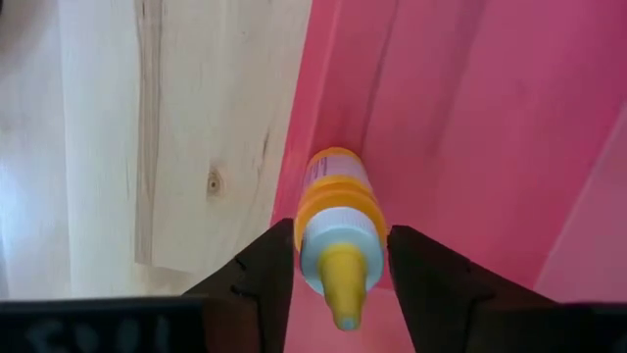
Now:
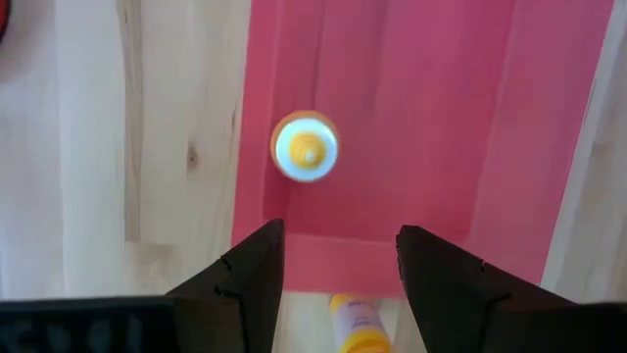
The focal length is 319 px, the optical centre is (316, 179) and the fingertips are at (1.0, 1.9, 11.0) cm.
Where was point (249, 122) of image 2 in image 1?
[291, 145]
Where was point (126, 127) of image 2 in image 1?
[139, 141]
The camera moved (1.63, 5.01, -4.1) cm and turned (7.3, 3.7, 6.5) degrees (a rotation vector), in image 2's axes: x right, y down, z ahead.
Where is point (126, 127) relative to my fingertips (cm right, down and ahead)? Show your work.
Same point in image 1: (139, 141)
Lens distortion: small
Without the rotation = (139, 141) rotated by (-7.3, -3.7, -6.5) degrees = (111, 203)
Parallax in y = 203 − 127 = 76 px
Pixels from centre = 203 − 179 = 24 px
Depth = (focal length × move down − pixels from centre × move ahead) / parallax = (319 × 5.01 − 24 × (-4.1)) / 76 = (1598.19 − (-98.4)) / 76 = 1696.59 / 76 = 22.3 cm
Right of the camera ≈ -13.4 cm
Down from the camera ≈ -3.7 cm
From the fingertips = (right, down, depth) − fingertips = (-13.4, -3.7, 22.3) − (1.0, 1.9, 11.0) = (-14.4, -5.6, 11.3) cm
Between the fingers? no
